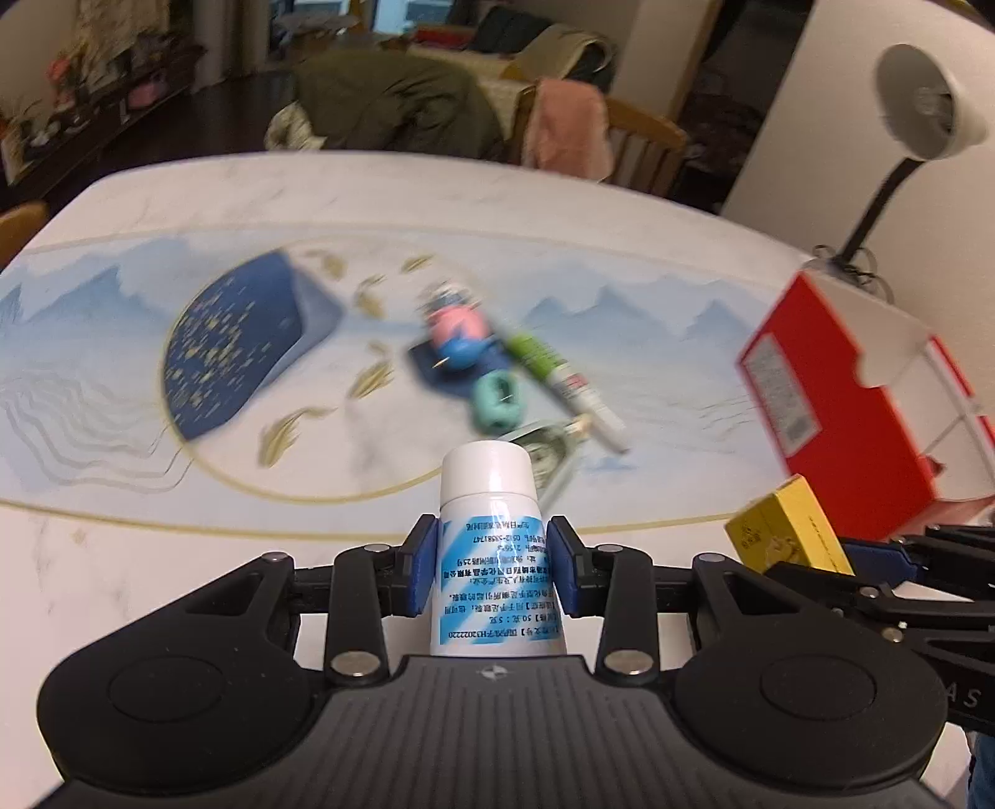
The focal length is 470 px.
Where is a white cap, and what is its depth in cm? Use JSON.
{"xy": [482, 467], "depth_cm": 14.3}
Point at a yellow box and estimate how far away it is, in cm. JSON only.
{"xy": [785, 526], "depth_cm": 15.0}
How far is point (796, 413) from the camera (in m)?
0.304
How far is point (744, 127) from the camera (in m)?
2.913
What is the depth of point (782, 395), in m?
0.320
